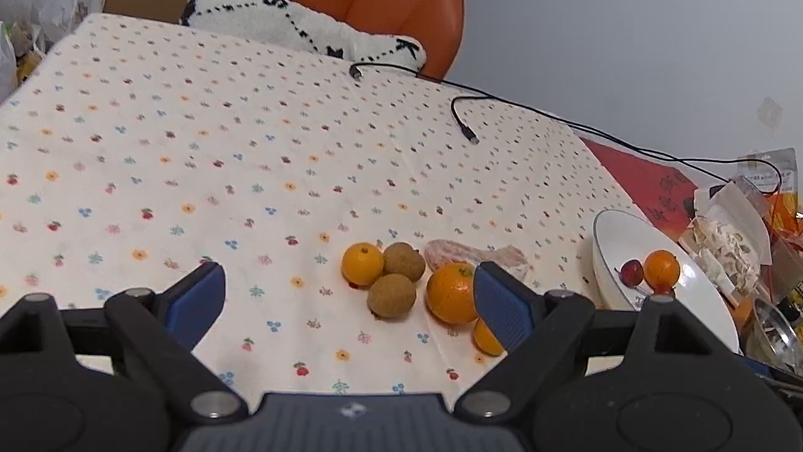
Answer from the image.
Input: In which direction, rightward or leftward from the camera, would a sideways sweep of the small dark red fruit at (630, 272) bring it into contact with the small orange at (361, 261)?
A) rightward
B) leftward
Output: B
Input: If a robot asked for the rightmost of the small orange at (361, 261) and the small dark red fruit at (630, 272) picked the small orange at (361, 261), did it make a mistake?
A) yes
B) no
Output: A
